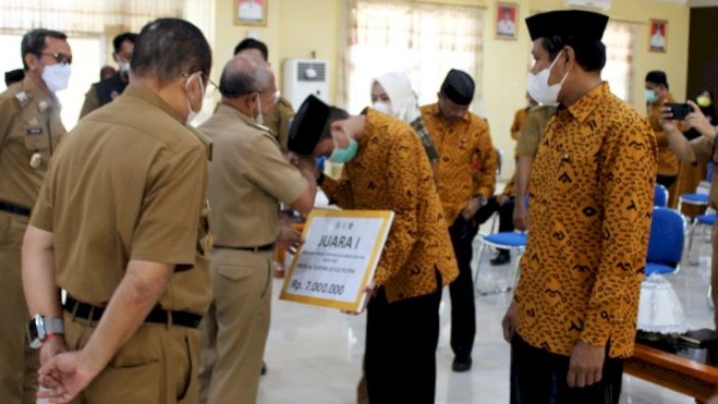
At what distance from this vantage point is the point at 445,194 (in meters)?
4.64

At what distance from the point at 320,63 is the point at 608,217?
393 inches

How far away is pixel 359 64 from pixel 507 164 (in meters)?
3.12

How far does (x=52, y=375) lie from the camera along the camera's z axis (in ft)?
6.54

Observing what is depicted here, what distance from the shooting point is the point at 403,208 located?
300 centimetres

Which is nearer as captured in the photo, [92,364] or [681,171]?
[92,364]

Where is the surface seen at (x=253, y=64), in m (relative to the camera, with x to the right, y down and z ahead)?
(-0.38, -0.50, 3.16)

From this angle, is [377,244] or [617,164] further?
[377,244]

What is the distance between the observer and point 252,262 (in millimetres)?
3132

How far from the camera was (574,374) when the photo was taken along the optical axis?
7.40 feet

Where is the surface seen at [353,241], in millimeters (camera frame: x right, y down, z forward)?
(-19, 135, 3018)

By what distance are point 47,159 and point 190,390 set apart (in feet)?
6.18

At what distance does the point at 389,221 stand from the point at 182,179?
105 cm

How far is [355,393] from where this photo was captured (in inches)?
170

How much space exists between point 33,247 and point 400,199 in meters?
1.28

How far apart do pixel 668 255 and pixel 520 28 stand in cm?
917

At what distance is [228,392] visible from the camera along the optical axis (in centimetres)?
323

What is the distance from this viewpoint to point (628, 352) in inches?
90.1

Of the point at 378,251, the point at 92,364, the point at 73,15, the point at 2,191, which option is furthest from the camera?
the point at 73,15

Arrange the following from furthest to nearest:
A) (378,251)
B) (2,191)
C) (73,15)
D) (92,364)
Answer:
1. (73,15)
2. (2,191)
3. (378,251)
4. (92,364)

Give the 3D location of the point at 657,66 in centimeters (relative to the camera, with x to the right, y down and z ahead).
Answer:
(540, -244, 1566)

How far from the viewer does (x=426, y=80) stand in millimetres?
13212

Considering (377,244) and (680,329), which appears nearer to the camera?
(377,244)
